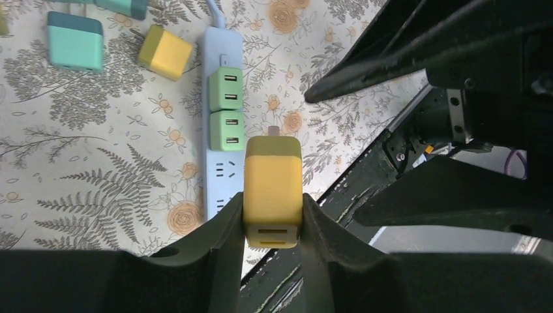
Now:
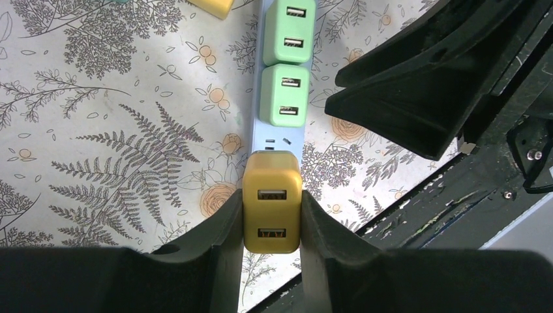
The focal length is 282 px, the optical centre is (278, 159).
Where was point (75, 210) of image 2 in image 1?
[58, 240]
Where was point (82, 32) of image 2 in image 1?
[65, 96]
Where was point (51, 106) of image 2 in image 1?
[37, 154]
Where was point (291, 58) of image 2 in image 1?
[230, 106]
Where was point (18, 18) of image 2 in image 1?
[10, 88]
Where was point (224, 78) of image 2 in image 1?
[179, 122]
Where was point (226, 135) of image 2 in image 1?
[184, 164]
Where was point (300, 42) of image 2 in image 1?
[235, 96]
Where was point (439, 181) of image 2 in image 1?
[344, 182]
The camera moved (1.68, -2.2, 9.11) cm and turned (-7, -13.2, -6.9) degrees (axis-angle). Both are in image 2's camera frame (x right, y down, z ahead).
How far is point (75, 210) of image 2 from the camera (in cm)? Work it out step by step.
Same point in image 1: (58, 240)
Lens distortion: small
Corrected for the turn = (58, 240) rotated by (7, 13.2, 6.9) degrees = (146, 176)
Parallax in x = 146 - 75 = 71 px
Pixels from centre = 146 - 278 = -132 px
Depth = (focal length * move right - pixels from centre * move ahead) / parallax = (282 * 1.68 - (-132) * 9.11) / 71 = (473.76 - (-1202.52)) / 71 = 1676.28 / 71 = 23.6 cm
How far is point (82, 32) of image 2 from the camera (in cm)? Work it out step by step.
Same point in image 1: (65, 96)
Lens distortion: small
Corrected for the turn = (65, 96) rotated by (7, 13.2, 6.9) degrees = (157, 50)
Parallax in x = 157 - 82 = 75 px
Pixels from centre = 157 - 278 = -121 px
Depth = (focal length * move right - pixels from centre * move ahead) / parallax = (282 * 1.68 - (-121) * 9.11) / 75 = (473.76 - (-1102.31)) / 75 = 1576.07 / 75 = 21.0 cm
